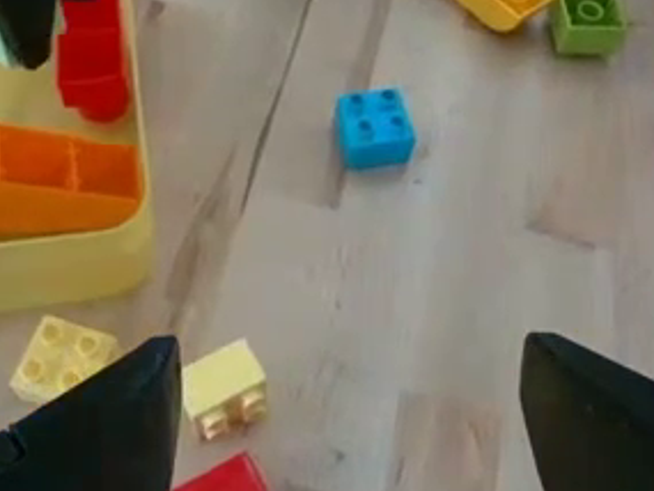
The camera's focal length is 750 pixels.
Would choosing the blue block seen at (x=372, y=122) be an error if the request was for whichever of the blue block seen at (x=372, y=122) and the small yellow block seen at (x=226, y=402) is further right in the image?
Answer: no
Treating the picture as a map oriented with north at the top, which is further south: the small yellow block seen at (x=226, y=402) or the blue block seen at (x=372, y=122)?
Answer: the small yellow block
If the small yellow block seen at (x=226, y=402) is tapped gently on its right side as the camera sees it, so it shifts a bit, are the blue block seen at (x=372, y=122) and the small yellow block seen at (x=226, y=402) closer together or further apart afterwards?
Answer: further apart
